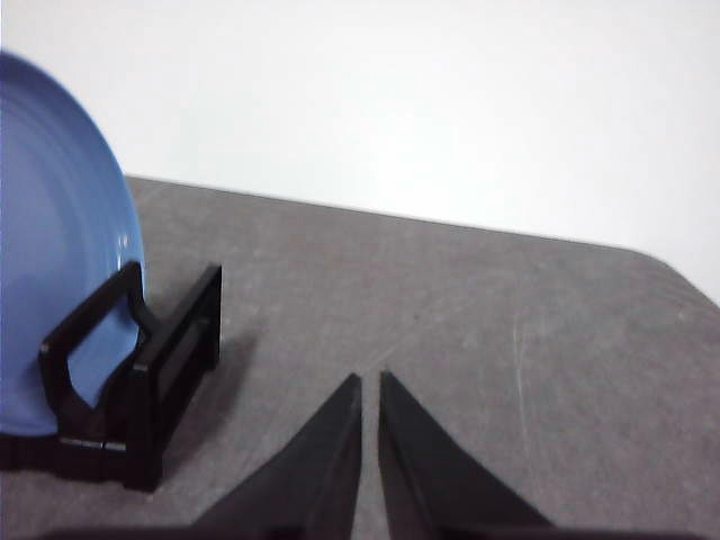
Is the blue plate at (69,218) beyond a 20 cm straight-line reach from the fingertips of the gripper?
Yes.
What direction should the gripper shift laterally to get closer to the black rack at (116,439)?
left
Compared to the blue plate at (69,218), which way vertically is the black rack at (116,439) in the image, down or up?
down
